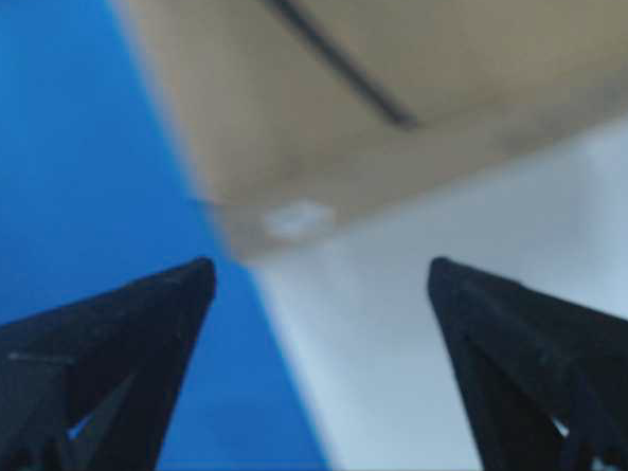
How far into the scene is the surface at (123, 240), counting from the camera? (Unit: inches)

15.4 in.

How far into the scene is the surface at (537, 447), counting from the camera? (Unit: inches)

4.7 in.

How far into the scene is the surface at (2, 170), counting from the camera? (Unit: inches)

15.7 in.

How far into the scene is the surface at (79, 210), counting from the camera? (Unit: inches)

15.6 in.

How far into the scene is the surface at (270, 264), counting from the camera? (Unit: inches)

15.2 in.

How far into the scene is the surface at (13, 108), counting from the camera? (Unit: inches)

15.9 in.

